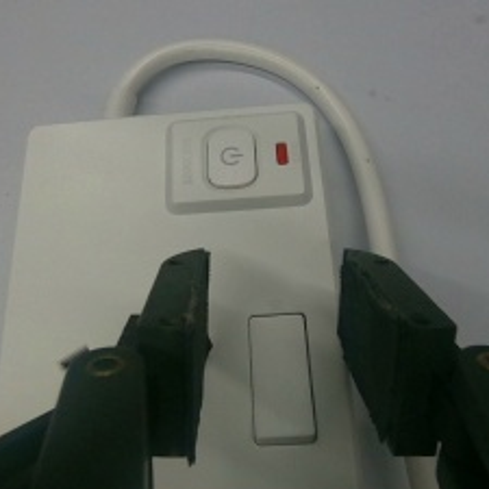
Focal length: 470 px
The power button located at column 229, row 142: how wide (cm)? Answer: around 1.3 cm
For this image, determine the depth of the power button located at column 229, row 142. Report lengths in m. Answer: around 0.131 m
